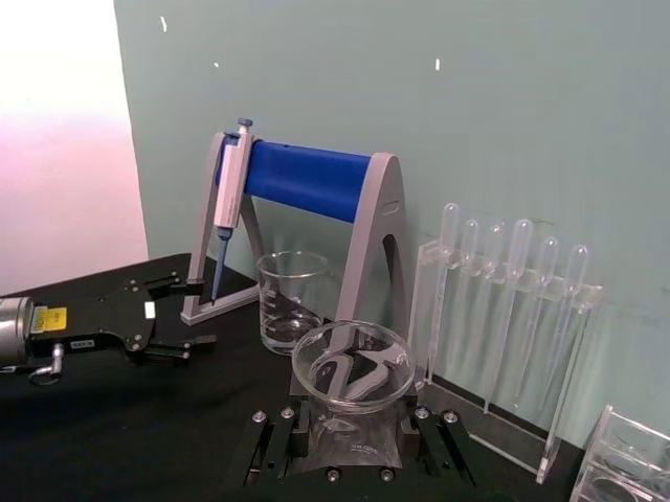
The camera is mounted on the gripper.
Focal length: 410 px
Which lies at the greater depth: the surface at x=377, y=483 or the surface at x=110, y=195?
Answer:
The surface at x=110, y=195.
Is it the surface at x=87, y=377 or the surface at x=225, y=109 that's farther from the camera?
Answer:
The surface at x=225, y=109.
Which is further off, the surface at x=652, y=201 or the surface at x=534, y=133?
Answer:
The surface at x=534, y=133.
